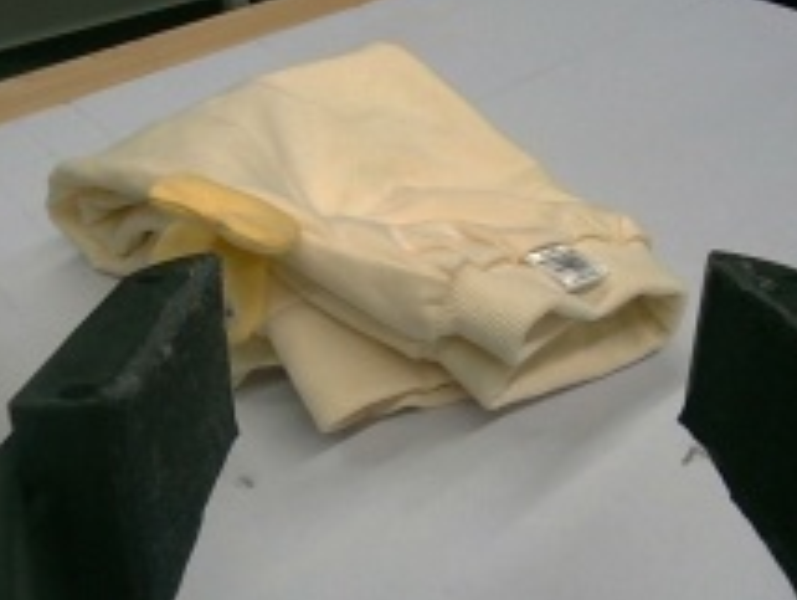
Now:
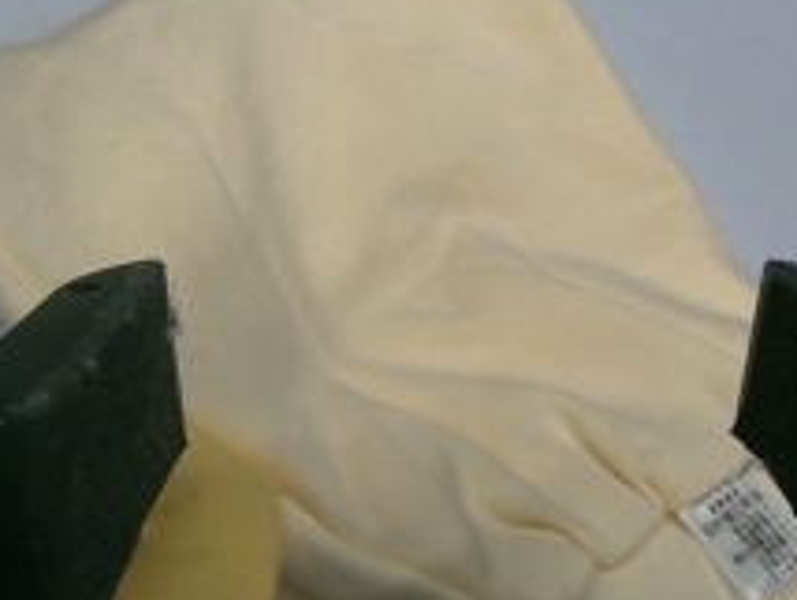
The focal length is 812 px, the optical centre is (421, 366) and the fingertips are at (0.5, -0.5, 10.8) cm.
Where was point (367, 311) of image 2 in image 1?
[345, 214]
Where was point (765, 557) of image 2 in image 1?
[575, 269]
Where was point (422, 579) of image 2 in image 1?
[375, 260]
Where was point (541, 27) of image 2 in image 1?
[435, 99]
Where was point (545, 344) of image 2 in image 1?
[445, 210]
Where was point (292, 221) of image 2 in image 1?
[302, 180]
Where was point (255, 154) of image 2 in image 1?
[278, 150]
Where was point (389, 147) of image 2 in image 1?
[352, 151]
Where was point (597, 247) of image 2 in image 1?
[479, 188]
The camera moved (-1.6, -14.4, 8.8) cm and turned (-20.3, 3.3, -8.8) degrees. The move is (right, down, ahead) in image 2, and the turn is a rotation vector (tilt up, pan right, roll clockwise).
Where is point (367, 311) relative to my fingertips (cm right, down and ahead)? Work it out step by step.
Same point in image 1: (345, 214)
Lens distortion: small
Corrected for the turn = (345, 214) rotated by (20.3, -3.3, 8.8) degrees = (335, -137)
Disparity in y = -137 - 311 = -448 px
Pixels from centre = -137 - 366 = -503 px
Depth = (focal length * move down - pixels from centre * move ahead) / disparity = (812 * (-14.4) - (-503) * 8.8) / (-448) = (-11692.8 - (-4426.4)) / (-448) = -7266.4 / (-448) = 16.2 cm
Right of the camera = (x - centre x) * depth / focal length = (367 - 421) * 16.2 / 812 = -1.1 cm
Down from the camera = (y - centre y) * depth / focal length = (311 - 366) * 16.2 / 812 = -1.1 cm
Offset = (right, down, depth) - fingertips = (-1.1, -1.1, 16.2) - (0.5, -0.5, 10.8) = (-1.6, -0.6, 5.4) cm
Between the fingers? no
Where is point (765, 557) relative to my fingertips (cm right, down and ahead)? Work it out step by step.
Same point in image 1: (575, 269)
Lens distortion: small
Corrected for the turn = (575, 269) rotated by (20.3, -3.3, 8.8) degrees = (579, -21)
Disparity in y = -21 - 557 = -578 px
Pixels from centre = -21 - 366 = -387 px
Depth = (focal length * move down - pixels from centre * move ahead) / disparity = (812 * (-14.4) - (-387) * 8.8) / (-578) = (-11692.8 - (-3405.6)) / (-578) = -8287.2 / (-578) = 14.3 cm
Right of the camera = (x - centre x) * depth / focal length = (765 - 421) * 14.3 / 812 = 6.1 cm
Down from the camera = (y - centre y) * depth / focal length = (557 - 366) * 14.3 / 812 = 3.4 cm
Offset = (right, down, depth) - fingertips = (6.1, 3.4, 14.3) - (0.5, -0.5, 10.8) = (5.6, 3.9, 3.5) cm
Between the fingers? no
